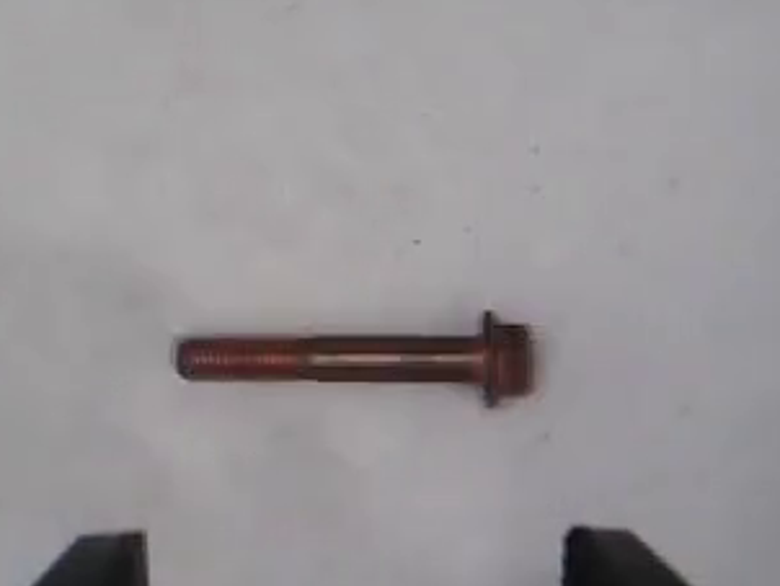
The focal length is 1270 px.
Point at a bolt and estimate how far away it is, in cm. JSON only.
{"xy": [352, 354], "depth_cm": 25.5}
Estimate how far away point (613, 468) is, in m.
0.248
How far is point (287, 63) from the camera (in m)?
0.286
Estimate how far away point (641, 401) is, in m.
0.251
